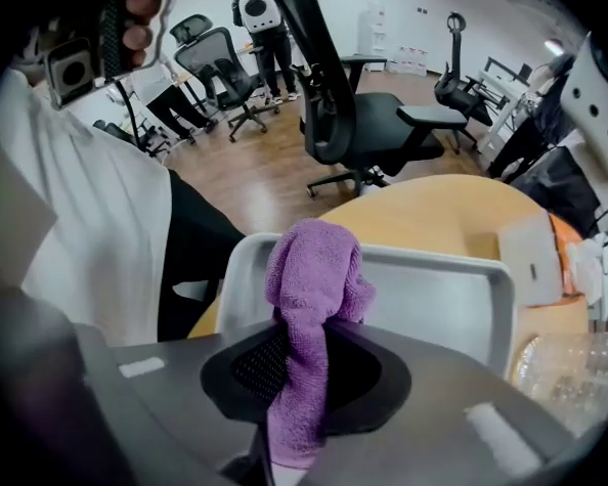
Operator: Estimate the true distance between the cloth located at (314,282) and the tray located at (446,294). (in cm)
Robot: 11.3 cm.
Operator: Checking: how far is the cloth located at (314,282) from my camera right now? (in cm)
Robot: 9.8 cm.
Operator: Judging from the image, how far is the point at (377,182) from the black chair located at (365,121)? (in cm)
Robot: 34.7 cm.
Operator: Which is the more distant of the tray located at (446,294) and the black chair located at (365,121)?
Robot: The black chair.
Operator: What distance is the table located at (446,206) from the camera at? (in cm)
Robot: 13.2 cm.
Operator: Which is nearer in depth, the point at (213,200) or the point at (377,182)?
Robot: The point at (377,182).
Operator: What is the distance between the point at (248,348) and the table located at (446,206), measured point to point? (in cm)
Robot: 22.0 cm.
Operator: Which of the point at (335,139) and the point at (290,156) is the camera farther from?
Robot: The point at (290,156).
